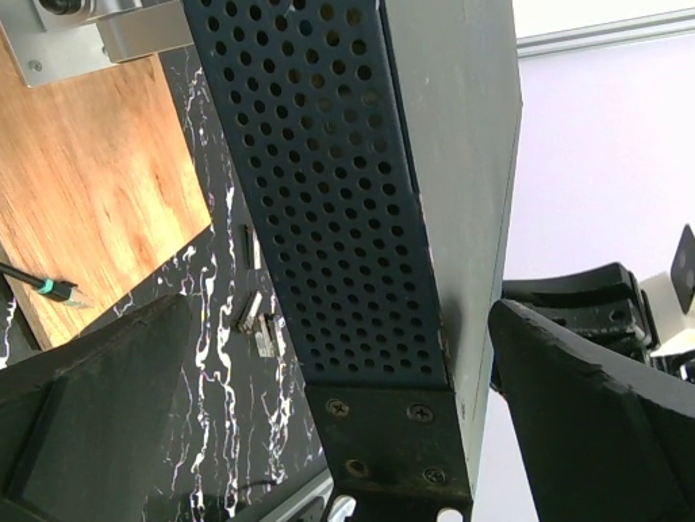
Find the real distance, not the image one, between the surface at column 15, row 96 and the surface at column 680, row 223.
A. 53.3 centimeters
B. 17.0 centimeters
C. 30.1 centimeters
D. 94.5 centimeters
D.
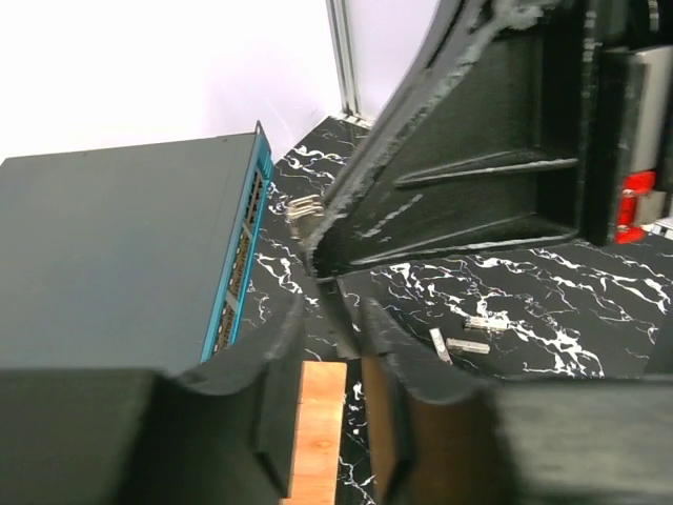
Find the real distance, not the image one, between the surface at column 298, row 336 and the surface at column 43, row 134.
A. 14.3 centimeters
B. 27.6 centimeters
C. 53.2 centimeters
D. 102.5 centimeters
C.
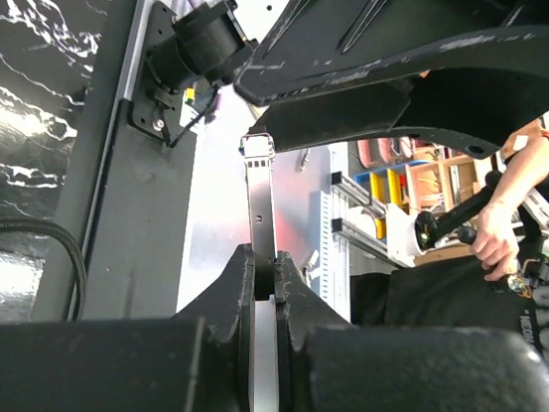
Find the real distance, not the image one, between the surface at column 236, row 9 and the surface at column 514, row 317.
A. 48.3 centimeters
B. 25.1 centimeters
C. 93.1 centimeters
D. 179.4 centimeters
C.
